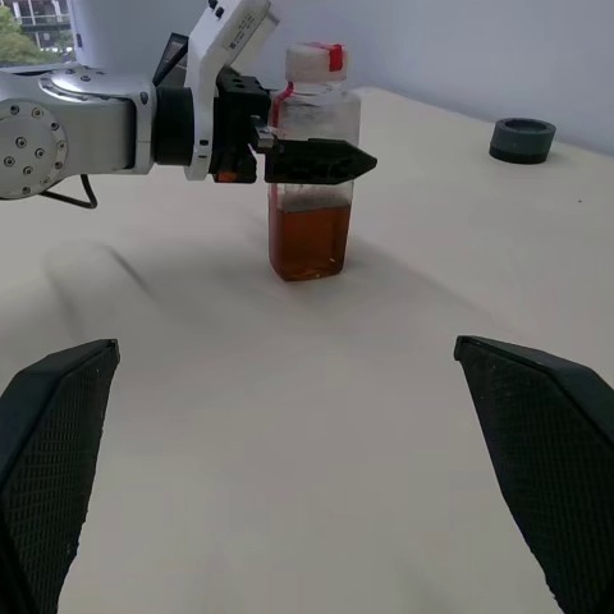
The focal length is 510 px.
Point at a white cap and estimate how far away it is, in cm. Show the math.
Pixel: (314, 63)
Opposite edges: (287, 63), (348, 63)
Span in pixels = 348 - 287 = 61 px
Actual span ~ 4.0 cm
Depth = focal length * actual span / span in pixels = 510 * 4.0 / 61 = 33.4 cm
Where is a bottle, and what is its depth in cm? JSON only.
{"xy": [314, 109], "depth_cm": 33.1}
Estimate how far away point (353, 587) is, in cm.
19.5
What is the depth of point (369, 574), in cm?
19.9
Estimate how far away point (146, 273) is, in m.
0.396
